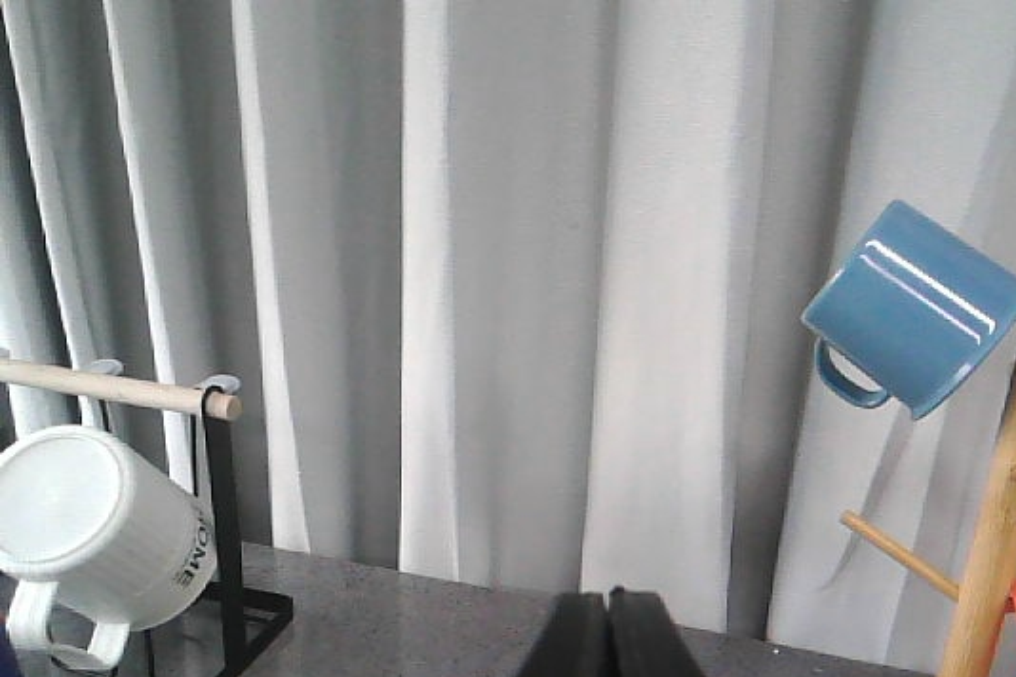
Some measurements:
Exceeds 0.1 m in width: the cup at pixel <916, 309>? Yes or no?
no
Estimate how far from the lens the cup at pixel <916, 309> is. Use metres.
0.372
